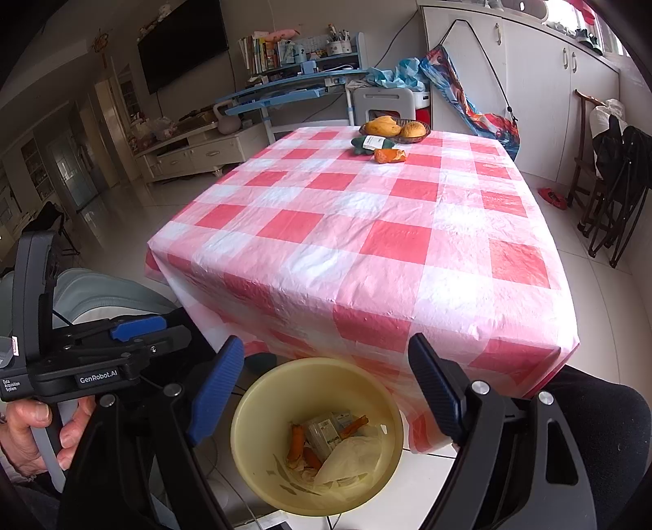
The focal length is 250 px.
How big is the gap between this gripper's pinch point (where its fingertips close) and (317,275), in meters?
0.074

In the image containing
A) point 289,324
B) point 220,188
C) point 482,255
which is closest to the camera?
point 482,255

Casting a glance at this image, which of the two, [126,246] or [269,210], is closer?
[269,210]

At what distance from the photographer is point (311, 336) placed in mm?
242

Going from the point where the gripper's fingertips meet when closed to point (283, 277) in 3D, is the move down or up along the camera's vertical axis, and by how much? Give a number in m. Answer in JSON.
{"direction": "up", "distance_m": 0.034}

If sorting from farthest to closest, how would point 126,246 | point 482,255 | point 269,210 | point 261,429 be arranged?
point 126,246 > point 261,429 > point 269,210 > point 482,255

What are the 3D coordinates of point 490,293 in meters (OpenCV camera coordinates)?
(0.118, 0.014, 0.151)

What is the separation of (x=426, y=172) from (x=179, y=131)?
2.210 m

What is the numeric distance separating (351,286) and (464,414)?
0.127m

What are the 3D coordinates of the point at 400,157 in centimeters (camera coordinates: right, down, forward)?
(11.1, -17.2, 33.3)

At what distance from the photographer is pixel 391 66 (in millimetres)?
1025

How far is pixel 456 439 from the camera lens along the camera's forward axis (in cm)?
5.7

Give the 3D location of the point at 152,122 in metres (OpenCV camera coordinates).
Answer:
(-1.668, -1.457, 1.640)

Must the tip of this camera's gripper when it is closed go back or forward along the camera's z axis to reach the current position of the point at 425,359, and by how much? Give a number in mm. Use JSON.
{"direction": "back", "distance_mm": 40}

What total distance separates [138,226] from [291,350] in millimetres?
1763

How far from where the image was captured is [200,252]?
0.242 meters

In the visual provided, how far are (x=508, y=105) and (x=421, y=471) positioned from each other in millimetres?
1445

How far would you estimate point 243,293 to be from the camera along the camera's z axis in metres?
0.218

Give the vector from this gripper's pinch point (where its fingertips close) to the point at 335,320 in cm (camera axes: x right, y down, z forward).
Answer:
(0.6, -0.2, 5.4)

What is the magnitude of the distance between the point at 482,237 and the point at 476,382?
0.558 feet

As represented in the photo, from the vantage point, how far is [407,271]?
0.598 feet

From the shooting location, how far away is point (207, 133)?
1457 millimetres

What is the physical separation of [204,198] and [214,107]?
56.31 inches

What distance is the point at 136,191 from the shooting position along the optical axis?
7.065 feet

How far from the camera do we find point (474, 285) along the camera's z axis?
0.159 metres

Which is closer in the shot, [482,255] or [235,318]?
[482,255]

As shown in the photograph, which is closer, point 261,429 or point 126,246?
point 261,429
